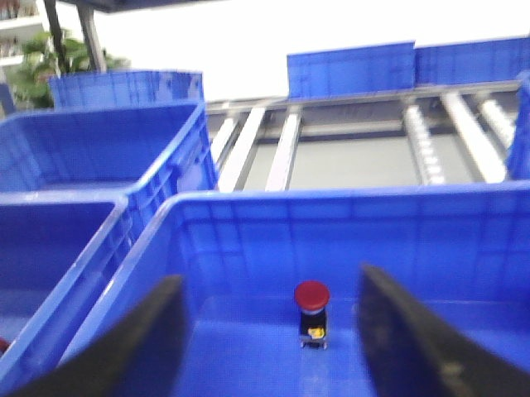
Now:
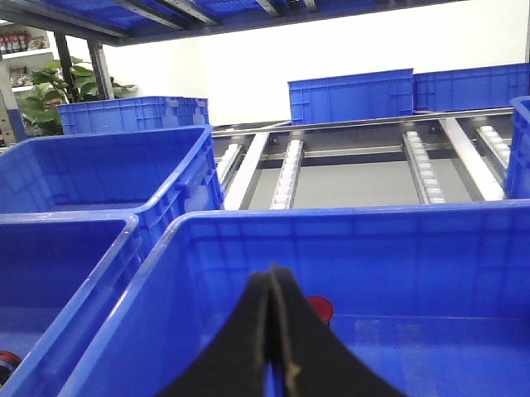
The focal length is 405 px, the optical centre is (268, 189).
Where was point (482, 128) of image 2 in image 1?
[484, 105]
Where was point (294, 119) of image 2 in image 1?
[291, 95]
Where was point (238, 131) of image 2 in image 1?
[233, 108]
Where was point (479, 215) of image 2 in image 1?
[481, 198]
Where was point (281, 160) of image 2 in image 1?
[277, 137]
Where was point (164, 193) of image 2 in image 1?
[155, 172]
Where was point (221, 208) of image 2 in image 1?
[215, 187]
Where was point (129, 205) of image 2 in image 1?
[120, 185]
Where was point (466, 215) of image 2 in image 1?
[470, 198]
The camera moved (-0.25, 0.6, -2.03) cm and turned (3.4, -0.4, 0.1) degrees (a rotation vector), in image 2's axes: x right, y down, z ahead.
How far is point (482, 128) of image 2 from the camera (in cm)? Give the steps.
Match in image 1: (484, 105)
Lens distortion: small
Corrected for the turn = (484, 105) rotated by (-3.4, 0.4, -0.1) degrees = (485, 129)
Disparity in x = 485 - 482 = 3 px, too small to triangulate
Depth ~ 97.1 cm
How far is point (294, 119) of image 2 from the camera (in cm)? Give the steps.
Match in image 1: (291, 95)
Lens distortion: small
Corrected for the turn = (291, 95) rotated by (-3.4, 0.4, -0.1) degrees = (293, 120)
Disparity in x = 293 - 294 = -1 px, too small to triangulate
Depth ~ 142.0 cm
